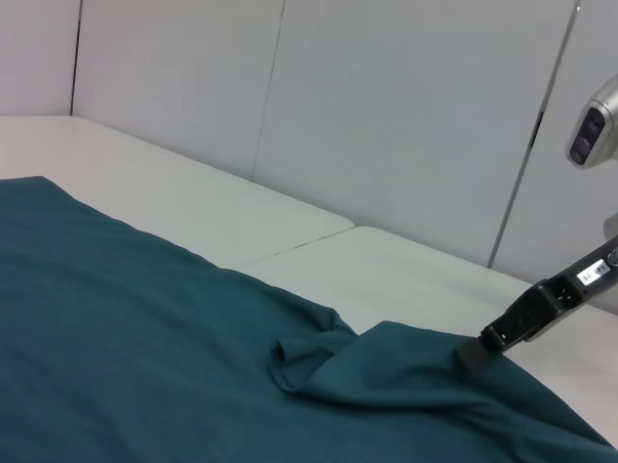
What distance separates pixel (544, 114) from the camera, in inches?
~29.2 inches
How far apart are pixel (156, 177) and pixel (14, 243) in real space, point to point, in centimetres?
~31.7 centimetres
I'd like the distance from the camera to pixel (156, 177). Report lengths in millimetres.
~835 millimetres
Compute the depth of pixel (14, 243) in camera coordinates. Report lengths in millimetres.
~532 millimetres
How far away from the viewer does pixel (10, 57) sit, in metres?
~0.948 metres
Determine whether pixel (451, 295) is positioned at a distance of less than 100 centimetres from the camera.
Yes
